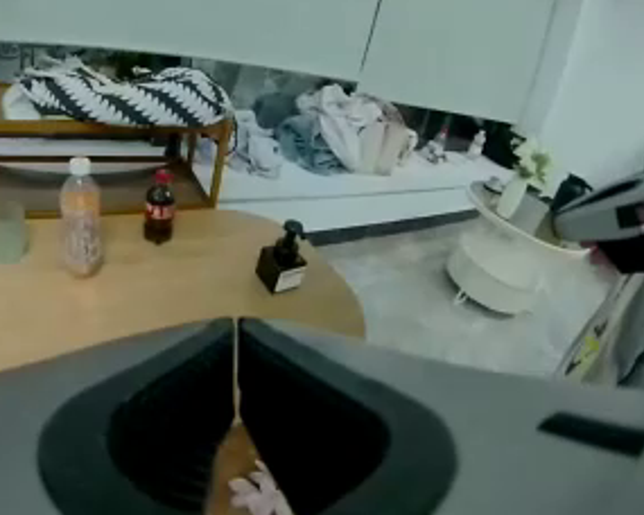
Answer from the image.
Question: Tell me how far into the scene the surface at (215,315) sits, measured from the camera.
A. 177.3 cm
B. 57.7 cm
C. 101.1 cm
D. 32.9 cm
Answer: B

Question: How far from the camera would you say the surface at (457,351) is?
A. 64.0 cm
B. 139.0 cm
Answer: B

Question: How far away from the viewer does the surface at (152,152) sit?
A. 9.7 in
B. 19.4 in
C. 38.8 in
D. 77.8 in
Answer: C

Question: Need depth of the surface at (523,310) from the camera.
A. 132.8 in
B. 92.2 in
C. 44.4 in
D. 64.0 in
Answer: D

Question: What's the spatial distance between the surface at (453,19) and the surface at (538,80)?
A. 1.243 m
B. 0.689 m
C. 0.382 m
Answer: A

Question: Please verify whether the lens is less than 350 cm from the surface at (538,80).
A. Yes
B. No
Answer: A

